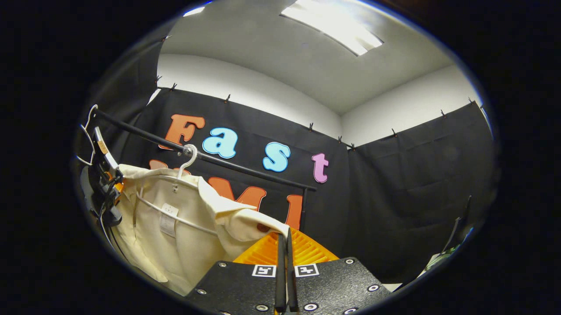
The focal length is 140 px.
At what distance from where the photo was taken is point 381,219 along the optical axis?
90.5cm

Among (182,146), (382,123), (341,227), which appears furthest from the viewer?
(382,123)

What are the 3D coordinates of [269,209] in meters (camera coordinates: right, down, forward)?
(-0.084, 0.401, 0.955)

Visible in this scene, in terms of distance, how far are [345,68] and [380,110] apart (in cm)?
106.7

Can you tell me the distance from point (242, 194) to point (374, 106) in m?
2.791

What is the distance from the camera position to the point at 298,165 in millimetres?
1136

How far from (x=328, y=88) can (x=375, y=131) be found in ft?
4.117

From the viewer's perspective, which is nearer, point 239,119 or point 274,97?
point 239,119

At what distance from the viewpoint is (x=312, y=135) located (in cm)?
132.5

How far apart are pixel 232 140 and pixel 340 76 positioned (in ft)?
7.504

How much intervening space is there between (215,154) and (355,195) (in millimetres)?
1318

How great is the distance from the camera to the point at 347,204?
4.109 ft

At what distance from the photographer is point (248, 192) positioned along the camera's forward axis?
0.926 m

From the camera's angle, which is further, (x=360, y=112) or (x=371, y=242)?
(x=360, y=112)

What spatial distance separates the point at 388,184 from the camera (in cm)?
100.2

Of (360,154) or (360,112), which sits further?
(360,112)

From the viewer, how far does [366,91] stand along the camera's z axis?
2.063 meters

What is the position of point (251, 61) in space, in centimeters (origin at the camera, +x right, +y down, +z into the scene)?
(-47.4, -181.2, 166.4)

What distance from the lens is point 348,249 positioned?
0.979 meters

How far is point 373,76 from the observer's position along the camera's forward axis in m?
1.657

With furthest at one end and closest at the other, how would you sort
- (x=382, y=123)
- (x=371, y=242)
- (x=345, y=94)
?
1. (x=345, y=94)
2. (x=382, y=123)
3. (x=371, y=242)

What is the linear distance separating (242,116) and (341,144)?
1.099 metres

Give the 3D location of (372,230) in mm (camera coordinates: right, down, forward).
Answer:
(823, 717, 918)
